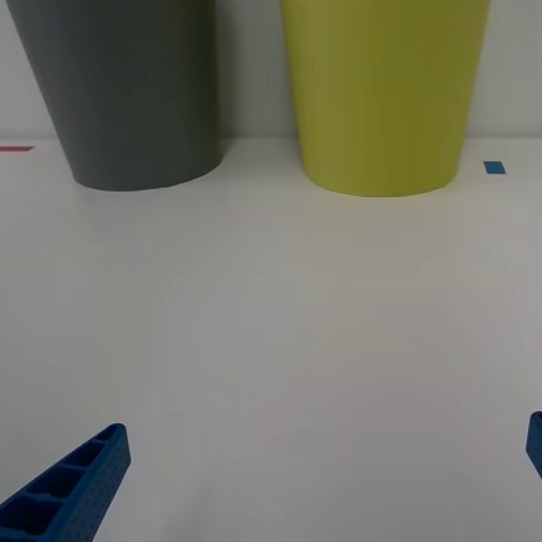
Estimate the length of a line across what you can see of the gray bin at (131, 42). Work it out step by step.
Real size: about 16.7 cm
Edges: (26, 54), (216, 47)
Apparent size = sqrt((216 - 26)^2 + (54 - 47)^2) = 190 px
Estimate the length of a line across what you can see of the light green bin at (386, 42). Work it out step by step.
Real size: about 16.6 cm
Edges: (287, 49), (482, 45)
Apparent size = sqrt((482 - 287)^2 + (49 - 45)^2) = 195 px
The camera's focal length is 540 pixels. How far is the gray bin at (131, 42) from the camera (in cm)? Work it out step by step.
Distance = focal length * real size / apparent size = 540 * 16.7 / 190 = 47.5 cm
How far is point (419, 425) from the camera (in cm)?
26.2
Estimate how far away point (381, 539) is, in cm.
21.2
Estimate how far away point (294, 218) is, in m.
0.463
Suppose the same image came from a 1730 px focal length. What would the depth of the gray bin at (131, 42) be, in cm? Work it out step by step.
Distance = focal length * real size / apparent size = 1730 * 16.7 / 190 = 152.1 cm
